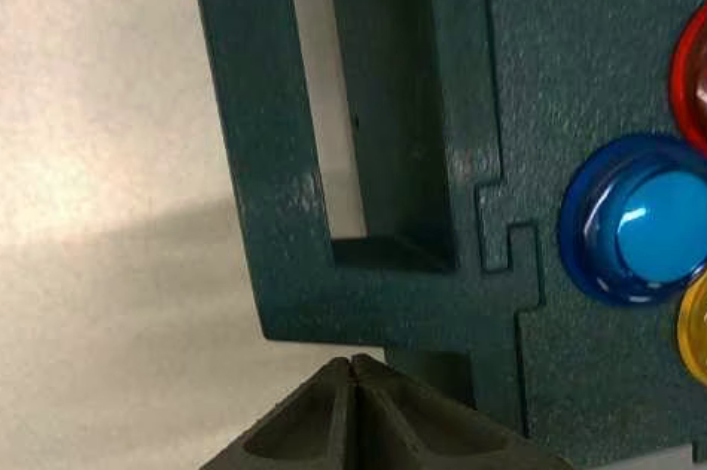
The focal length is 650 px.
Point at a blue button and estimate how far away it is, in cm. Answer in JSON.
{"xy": [646, 201], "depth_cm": 11.5}
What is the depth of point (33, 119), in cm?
18.4
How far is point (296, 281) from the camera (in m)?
0.116
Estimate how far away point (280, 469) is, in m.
0.084
